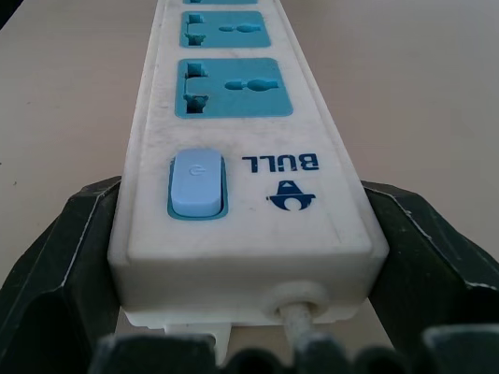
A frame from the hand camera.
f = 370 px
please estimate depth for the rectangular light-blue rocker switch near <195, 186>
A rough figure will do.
The estimated depth of the rectangular light-blue rocker switch near <195, 186> from the camera is 0.08 m.
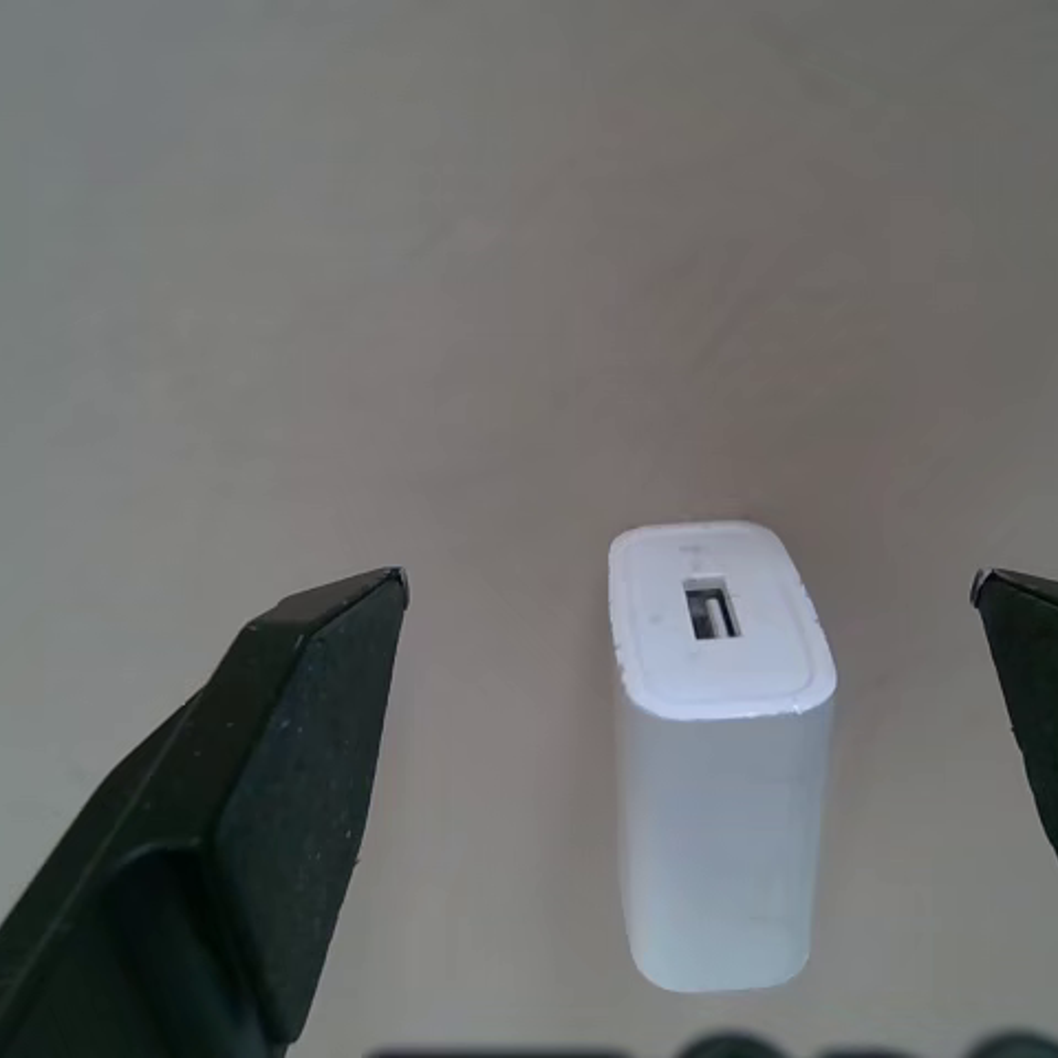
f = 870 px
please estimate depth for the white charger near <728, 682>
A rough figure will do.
The estimated depth of the white charger near <728, 682> from the camera is 0.10 m.
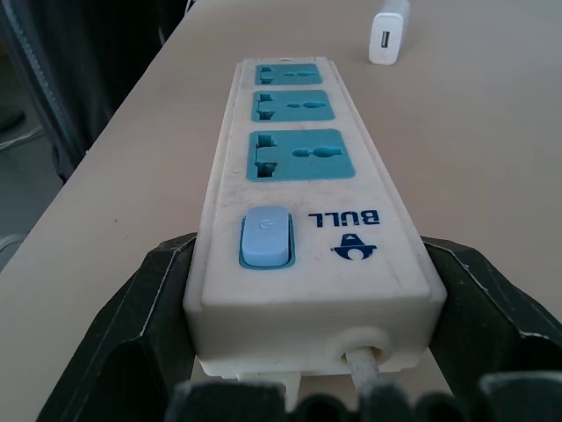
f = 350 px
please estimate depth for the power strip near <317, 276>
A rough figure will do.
The estimated depth of the power strip near <317, 276> from the camera is 0.07 m.
